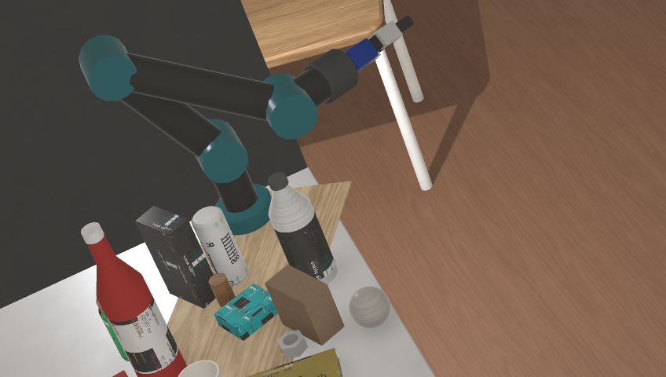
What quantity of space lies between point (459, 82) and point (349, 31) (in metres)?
0.631

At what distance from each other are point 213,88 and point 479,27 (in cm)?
191.1

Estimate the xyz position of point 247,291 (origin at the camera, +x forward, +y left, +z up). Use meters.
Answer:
(2.716, 0.137, -0.165)

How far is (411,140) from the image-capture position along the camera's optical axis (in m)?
3.907

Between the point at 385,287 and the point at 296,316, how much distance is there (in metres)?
1.163

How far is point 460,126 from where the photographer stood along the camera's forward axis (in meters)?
4.151

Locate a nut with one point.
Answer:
(292, 344)

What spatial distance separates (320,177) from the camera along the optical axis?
4.170 metres

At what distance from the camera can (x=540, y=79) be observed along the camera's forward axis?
4.205m

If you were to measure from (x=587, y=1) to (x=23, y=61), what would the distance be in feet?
6.455

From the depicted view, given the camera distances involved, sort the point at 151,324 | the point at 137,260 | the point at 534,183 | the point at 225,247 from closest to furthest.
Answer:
the point at 151,324 < the point at 225,247 < the point at 137,260 < the point at 534,183

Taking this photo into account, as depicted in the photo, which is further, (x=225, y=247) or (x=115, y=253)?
(x=115, y=253)

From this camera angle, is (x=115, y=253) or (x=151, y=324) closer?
(x=151, y=324)

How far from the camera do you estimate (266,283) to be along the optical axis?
8.578 feet

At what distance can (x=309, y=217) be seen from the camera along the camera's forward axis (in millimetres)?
2648

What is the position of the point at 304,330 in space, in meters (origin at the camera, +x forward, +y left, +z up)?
(2.611, 0.044, -0.218)

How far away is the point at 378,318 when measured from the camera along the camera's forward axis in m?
2.559

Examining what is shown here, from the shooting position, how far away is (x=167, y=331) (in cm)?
260.6

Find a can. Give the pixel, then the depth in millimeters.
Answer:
(219,244), 2734 millimeters
